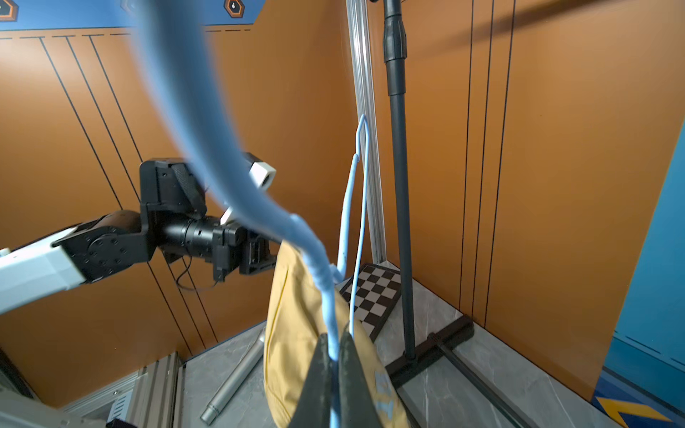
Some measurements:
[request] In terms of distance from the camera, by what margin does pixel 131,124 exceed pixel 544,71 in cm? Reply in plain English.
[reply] Approximately 14.7 cm.
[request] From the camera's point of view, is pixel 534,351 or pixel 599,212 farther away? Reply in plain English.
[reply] That would be pixel 534,351.
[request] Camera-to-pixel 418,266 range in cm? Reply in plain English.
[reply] Looks like 79.3 cm.
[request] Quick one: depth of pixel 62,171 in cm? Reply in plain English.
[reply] I'd say 50.0 cm.
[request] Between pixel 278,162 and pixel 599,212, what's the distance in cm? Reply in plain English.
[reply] approx 67.5 cm
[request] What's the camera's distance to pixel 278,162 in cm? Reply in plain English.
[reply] About 69.6 cm from the camera.
